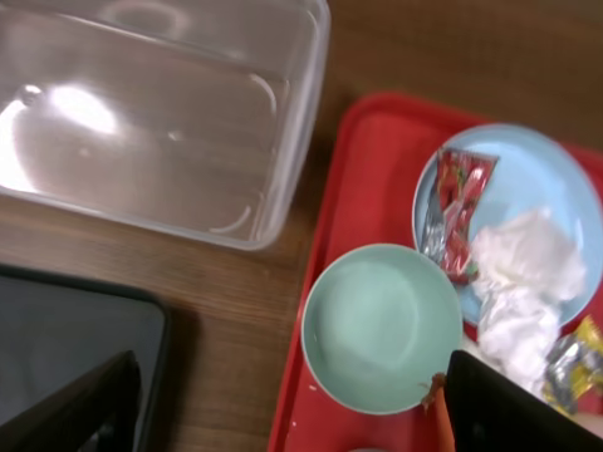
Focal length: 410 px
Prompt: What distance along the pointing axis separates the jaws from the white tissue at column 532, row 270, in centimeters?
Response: About 20 cm

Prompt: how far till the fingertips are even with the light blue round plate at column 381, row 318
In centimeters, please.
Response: About 20 cm

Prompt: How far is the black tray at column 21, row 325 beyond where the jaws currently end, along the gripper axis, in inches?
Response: About 7 in

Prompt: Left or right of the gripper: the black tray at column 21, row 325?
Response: Left

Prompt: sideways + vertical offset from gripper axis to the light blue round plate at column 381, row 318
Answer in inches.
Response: Right: 3 in, then down: 6 in

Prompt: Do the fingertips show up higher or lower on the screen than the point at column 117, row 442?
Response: Higher

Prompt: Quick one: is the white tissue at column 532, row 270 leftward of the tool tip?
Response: No

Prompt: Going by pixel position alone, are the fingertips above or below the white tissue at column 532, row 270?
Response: Below

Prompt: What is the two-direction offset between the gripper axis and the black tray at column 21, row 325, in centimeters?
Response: Left: 20 cm, then down: 13 cm

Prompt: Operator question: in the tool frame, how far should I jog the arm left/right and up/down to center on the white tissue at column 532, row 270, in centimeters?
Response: Right: 18 cm, then down: 10 cm

